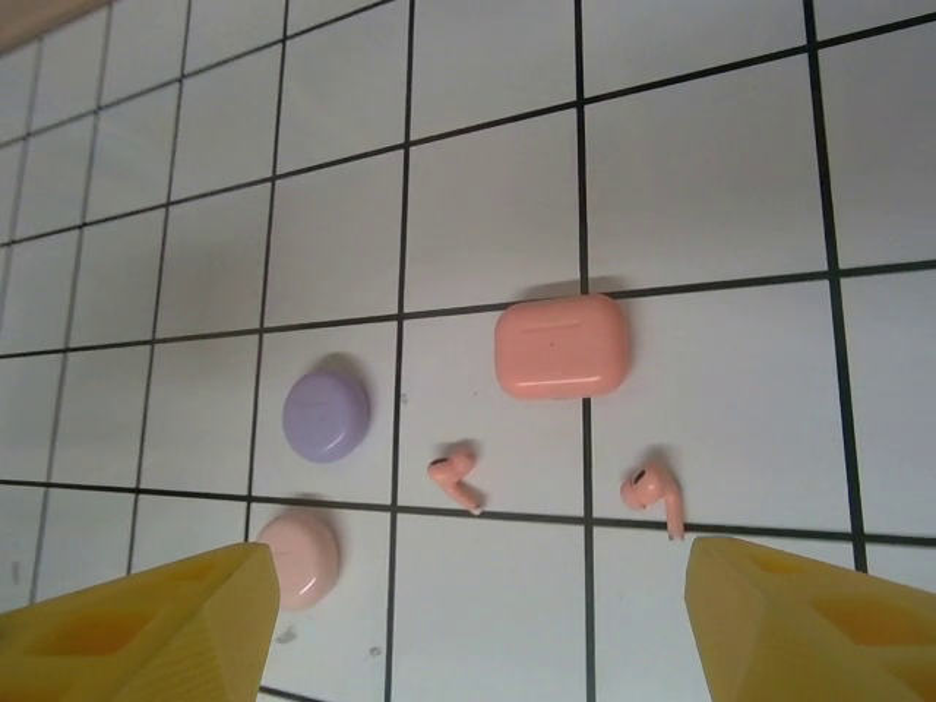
Were the round pink disc located at (299,556) moved across to the gripper's other side, would it appear left of the gripper in the image? Answer: no
If this photo were rotated a quarter turn clockwise, which part would the round pink disc located at (299,556) end up in, bottom or top? Answer: top
Imagine wiping the image blank with a sideways stroke beginning at the left border. Does the round purple disc located at (325,414) vanish ahead of the centre point? Answer: yes
